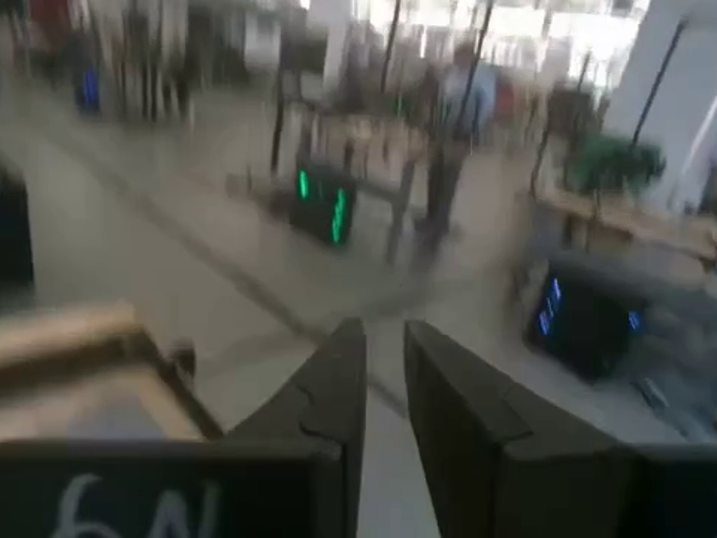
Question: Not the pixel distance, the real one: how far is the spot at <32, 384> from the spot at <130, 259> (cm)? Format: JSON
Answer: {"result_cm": 235.4}

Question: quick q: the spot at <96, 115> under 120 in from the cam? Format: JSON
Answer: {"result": false}

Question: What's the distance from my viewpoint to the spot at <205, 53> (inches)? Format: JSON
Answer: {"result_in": 174.9}

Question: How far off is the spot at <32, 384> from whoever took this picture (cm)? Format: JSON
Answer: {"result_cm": 65.0}

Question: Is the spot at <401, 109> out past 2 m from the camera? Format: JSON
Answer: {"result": true}

